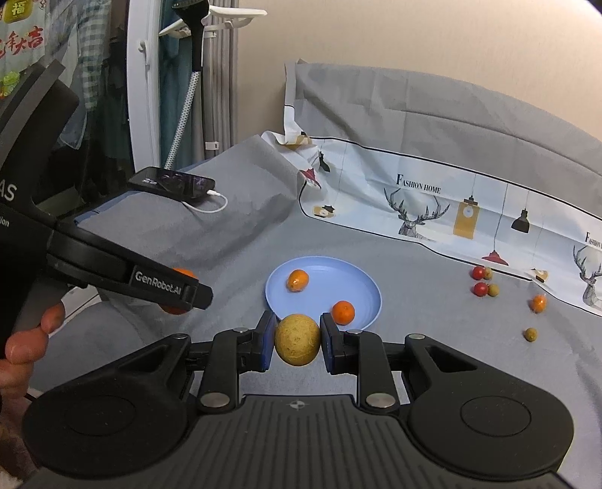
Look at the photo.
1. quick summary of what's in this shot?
A black gripper holds a round yellowish item over a grey-covered surface with a blue plate, some small fruit-like items and a deer-print cloth strip, while a second GenRobot.AI gripper is held at the left.
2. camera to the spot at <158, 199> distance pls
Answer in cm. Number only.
40.6
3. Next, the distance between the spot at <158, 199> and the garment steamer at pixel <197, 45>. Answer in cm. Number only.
58.8
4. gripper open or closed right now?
Partly open, jaws around an object
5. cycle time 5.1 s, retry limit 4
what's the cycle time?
5.1 s
